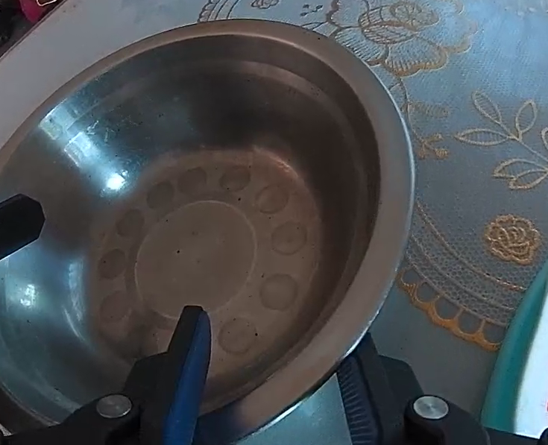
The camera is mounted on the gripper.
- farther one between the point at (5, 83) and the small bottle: small bottle not visible
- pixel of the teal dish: (502, 363)
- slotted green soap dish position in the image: not in this picture
